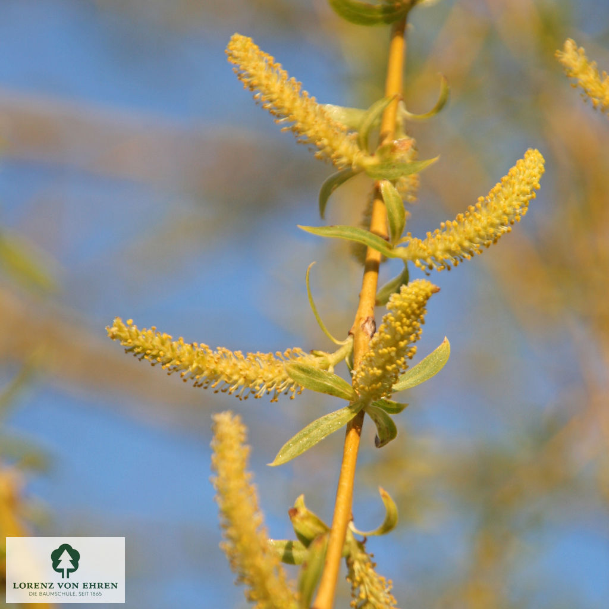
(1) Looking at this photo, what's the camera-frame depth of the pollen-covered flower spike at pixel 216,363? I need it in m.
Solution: Along the camera's viewing axis, the pollen-covered flower spike at pixel 216,363 is 0.196 m out.
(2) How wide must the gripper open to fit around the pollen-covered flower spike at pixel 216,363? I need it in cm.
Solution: The breadth of the pollen-covered flower spike at pixel 216,363 is about 0.7 cm.
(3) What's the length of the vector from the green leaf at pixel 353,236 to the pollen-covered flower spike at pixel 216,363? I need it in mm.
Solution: From the green leaf at pixel 353,236 to the pollen-covered flower spike at pixel 216,363 it is 33 mm.
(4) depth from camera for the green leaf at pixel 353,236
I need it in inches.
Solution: From where the picture was taken, the green leaf at pixel 353,236 is about 7.5 in away.
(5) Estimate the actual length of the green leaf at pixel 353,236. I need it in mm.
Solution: End to end, the green leaf at pixel 353,236 spans about 17 mm.
